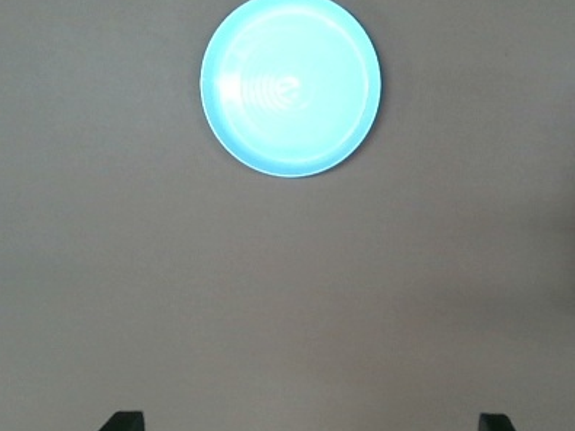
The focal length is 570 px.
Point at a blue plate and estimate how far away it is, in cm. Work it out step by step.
Location: (291, 72)
Endpoints: (201, 84), (380, 84)
Span in pixels = 380 − 201 = 179 px
Real span ≈ 18.4 cm
Distance = focal length × real span ÷ span in pixels = 570 × 18.4 ÷ 179 = 58.6 cm
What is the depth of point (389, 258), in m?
0.61
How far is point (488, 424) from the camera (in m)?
0.14
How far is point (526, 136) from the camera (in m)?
0.59
